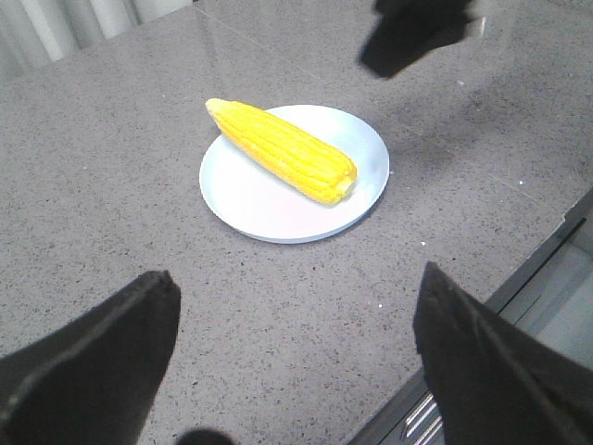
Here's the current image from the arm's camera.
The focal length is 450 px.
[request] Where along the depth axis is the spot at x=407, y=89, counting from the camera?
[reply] Seen from the camera, the spot at x=407, y=89 lies at a depth of 53.3 centimetres.
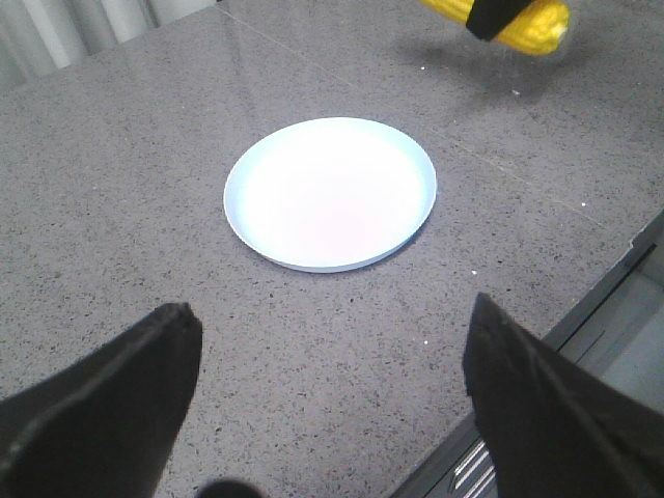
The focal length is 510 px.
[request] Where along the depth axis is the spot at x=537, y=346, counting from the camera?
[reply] Seen from the camera, the spot at x=537, y=346 lies at a depth of 9.0 centimetres.
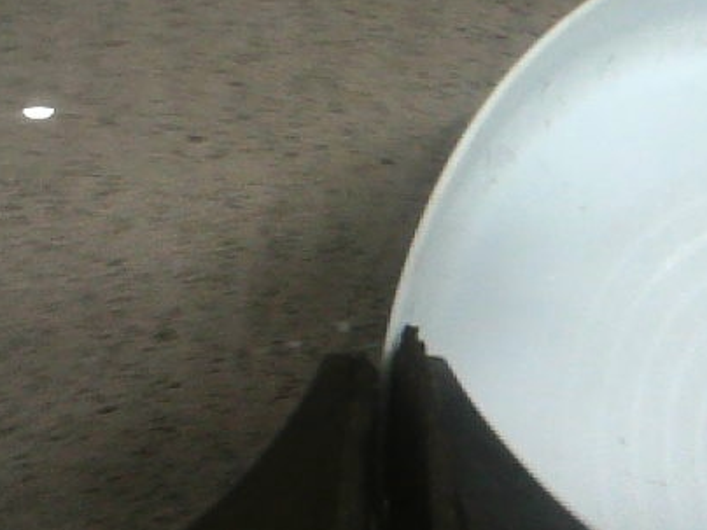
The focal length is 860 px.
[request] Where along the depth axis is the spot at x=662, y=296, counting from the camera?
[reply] Seen from the camera, the spot at x=662, y=296 lies at a depth of 17.0 centimetres.
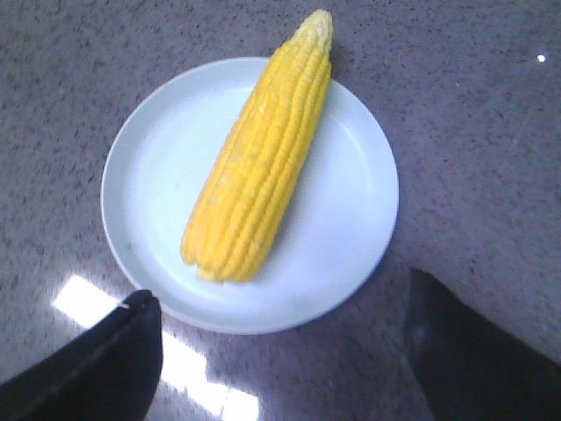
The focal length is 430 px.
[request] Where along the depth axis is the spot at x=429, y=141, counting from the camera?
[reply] Seen from the camera, the spot at x=429, y=141 lies at a depth of 30.1 centimetres.
